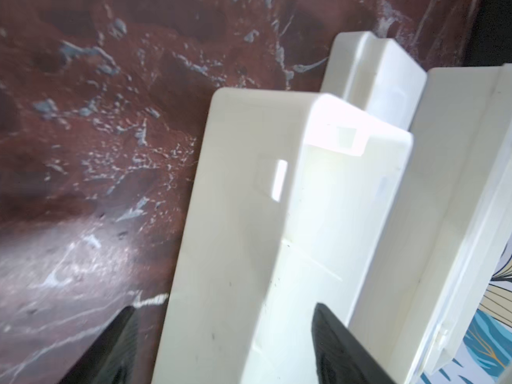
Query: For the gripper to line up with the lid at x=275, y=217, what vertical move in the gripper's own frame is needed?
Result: 1.2 inches up
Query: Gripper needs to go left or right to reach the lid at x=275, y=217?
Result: right
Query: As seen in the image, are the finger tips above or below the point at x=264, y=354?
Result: above
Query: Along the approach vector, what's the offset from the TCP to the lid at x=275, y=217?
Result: 0.5 inches
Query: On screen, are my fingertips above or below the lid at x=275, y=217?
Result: below
